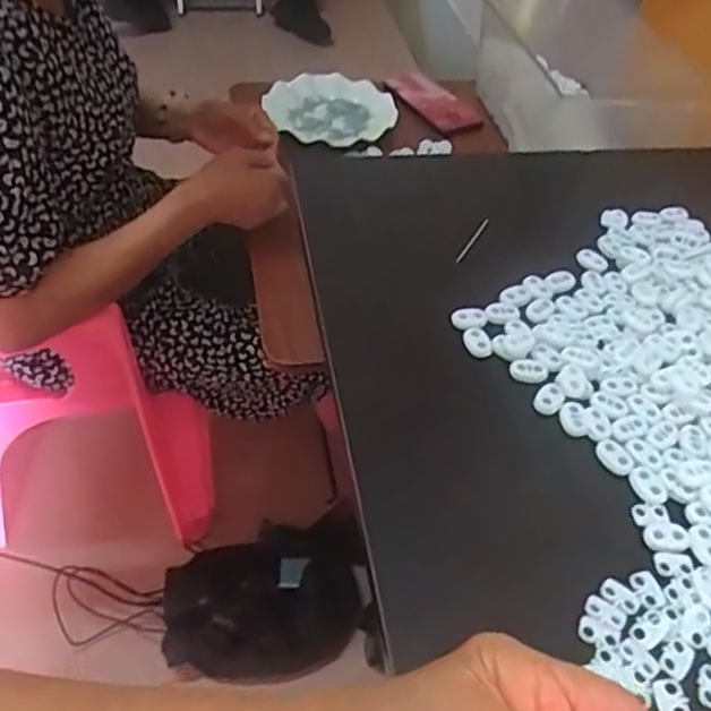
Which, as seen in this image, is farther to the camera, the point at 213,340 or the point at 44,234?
the point at 213,340

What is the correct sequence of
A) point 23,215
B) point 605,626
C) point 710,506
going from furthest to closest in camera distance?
point 23,215 > point 710,506 > point 605,626

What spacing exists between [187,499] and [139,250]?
1.571 feet

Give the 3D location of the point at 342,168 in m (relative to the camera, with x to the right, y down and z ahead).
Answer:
(-0.017, -0.244, 0.966)

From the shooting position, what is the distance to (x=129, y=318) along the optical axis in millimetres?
929

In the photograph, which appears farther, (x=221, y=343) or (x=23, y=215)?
(x=221, y=343)

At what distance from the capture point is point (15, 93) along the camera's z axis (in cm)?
68.5

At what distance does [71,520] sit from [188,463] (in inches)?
8.97

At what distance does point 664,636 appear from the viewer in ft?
1.122

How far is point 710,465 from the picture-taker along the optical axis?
0.407 meters

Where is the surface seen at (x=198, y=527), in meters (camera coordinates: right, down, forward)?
(-0.248, 0.272, 1.174)

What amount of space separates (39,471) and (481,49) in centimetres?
93.0

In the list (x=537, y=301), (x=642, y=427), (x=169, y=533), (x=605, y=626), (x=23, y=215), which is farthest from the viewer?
(x=169, y=533)

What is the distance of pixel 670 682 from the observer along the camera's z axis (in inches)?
12.94

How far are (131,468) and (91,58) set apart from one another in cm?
56.3

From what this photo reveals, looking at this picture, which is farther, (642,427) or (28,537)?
(28,537)

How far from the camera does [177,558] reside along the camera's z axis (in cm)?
117.4

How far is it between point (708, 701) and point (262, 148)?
744 millimetres

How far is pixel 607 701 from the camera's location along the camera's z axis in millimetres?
237

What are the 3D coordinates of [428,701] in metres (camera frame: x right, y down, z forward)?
(0.022, 0.106, 0.226)

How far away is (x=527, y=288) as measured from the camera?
502mm

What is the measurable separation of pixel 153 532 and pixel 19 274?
595 millimetres

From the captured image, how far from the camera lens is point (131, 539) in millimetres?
1178
